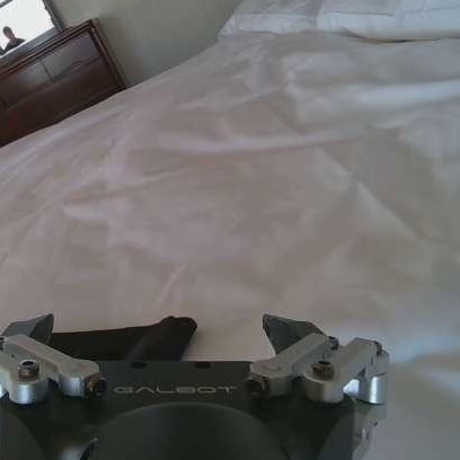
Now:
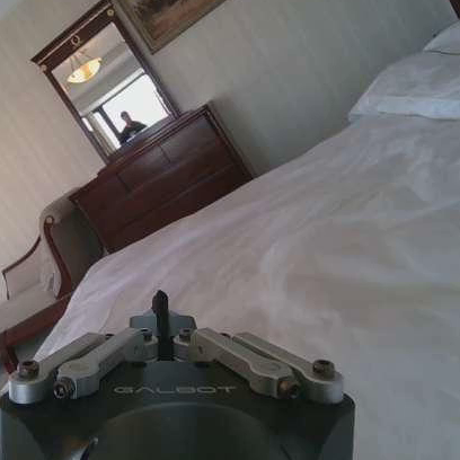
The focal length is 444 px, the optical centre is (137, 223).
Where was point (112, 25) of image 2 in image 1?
out of view
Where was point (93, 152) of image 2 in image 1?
out of view
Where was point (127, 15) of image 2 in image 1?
out of view
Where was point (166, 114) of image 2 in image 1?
[50, 27]
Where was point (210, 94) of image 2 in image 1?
[96, 10]
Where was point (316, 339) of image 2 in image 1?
[140, 198]
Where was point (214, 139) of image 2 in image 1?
[97, 58]
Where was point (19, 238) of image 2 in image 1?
out of view
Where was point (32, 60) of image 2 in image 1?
out of view
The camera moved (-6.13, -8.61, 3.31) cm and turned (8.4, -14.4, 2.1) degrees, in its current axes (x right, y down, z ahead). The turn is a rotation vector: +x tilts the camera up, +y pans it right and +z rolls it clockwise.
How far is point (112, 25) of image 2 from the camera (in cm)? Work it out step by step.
In image 1: out of view, so can't triangulate
Depth ≈ 318.9 cm
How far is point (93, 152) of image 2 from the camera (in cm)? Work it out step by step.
In image 1: out of view, so can't triangulate
Depth ≈ 355.8 cm
